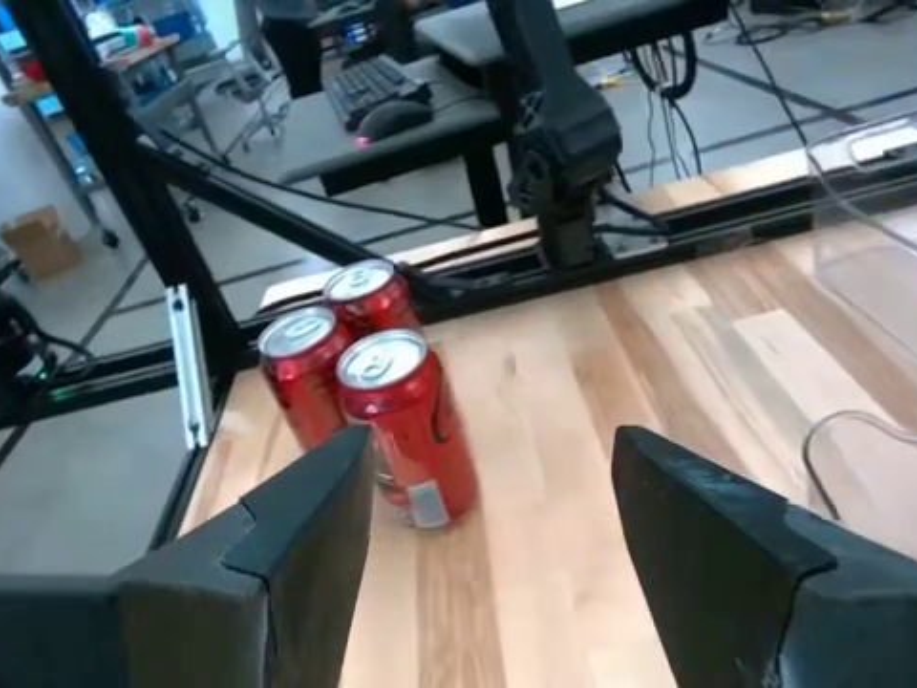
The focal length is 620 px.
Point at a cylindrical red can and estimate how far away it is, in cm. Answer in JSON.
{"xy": [396, 398], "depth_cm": 34.6}
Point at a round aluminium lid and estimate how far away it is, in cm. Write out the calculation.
Location: (383, 356)
Endpoints: (339, 374), (426, 345)
Apparent size = sqrt((426 - 339)^2 + (374 - 345)^2) = 92 px
Real size ≈ 5.4 cm
Distance from the camera = focal length * real size / apparent size = 620 * 5.4 / 92 = 36.4 cm
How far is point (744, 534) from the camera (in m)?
0.068
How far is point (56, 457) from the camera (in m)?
2.171
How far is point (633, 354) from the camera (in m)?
0.501
